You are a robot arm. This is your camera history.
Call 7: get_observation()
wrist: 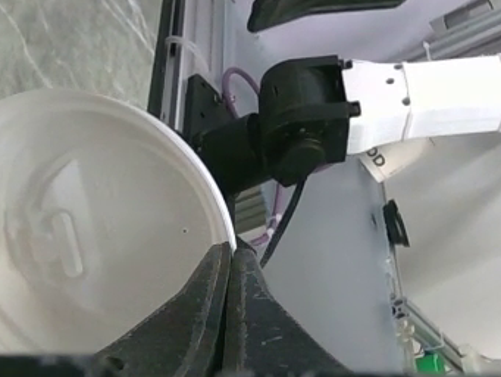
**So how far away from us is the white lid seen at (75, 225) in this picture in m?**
0.173

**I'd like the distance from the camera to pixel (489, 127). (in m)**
0.459

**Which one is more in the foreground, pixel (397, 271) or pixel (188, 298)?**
pixel (188, 298)

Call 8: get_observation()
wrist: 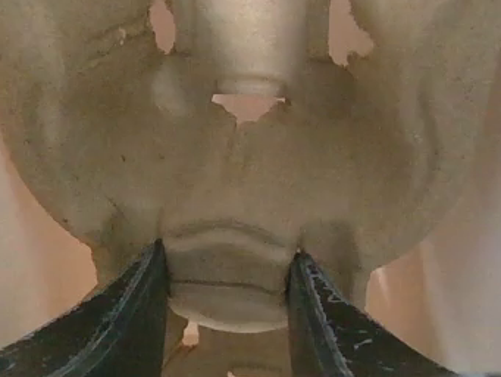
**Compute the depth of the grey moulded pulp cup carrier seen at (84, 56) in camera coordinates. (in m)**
0.136

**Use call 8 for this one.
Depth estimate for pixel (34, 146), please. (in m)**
0.134

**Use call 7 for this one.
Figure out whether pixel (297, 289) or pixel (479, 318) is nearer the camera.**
pixel (297, 289)

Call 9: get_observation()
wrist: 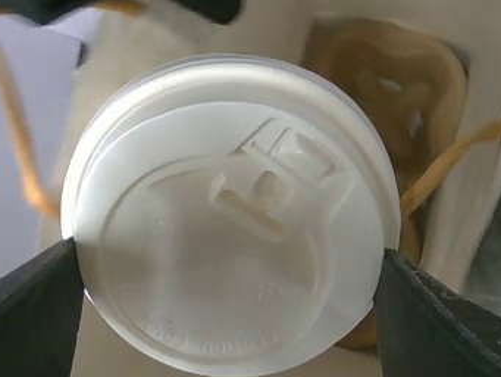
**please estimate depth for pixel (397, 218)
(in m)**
0.136

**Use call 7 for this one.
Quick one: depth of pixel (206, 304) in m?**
0.102

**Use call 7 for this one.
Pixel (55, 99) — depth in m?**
0.162

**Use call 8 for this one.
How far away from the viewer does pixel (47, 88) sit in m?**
0.131

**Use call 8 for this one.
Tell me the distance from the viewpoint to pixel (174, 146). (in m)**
0.152

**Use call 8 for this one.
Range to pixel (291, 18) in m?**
0.147

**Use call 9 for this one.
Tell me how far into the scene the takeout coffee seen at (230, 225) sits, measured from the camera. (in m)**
0.137

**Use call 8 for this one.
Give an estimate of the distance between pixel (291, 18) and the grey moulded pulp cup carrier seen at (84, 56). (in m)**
0.052

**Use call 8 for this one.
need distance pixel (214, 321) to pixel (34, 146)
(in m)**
0.061

